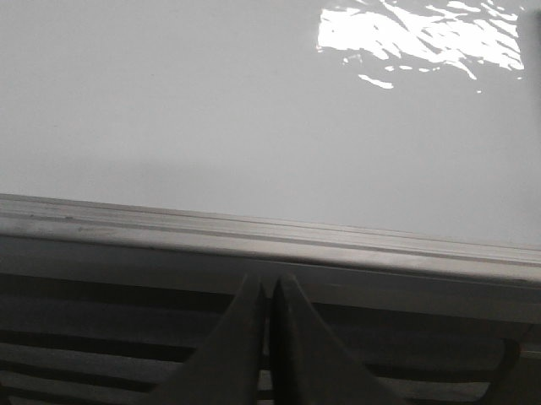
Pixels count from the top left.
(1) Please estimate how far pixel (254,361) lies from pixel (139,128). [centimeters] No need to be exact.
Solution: The segment joining pixel (254,361) and pixel (139,128) has a length of 17 cm.
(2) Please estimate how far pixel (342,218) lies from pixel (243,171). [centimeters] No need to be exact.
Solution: The segment joining pixel (342,218) and pixel (243,171) has a length of 6 cm.
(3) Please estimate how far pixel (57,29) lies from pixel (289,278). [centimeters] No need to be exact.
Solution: The segment joining pixel (57,29) and pixel (289,278) has a length of 19 cm.
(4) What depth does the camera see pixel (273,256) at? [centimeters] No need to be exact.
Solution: The camera sees pixel (273,256) at a depth of 21 cm.
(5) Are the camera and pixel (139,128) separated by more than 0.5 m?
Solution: No
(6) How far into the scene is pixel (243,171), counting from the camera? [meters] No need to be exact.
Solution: Along the camera's viewing axis, pixel (243,171) is 0.21 m out.
